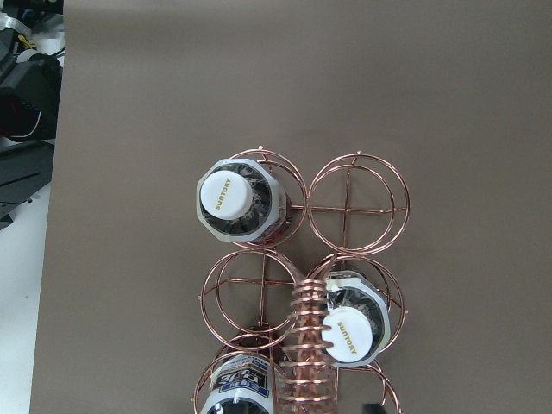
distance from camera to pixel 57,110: 20.0 in
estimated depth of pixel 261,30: 18.5 in
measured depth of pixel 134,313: 18.2 in
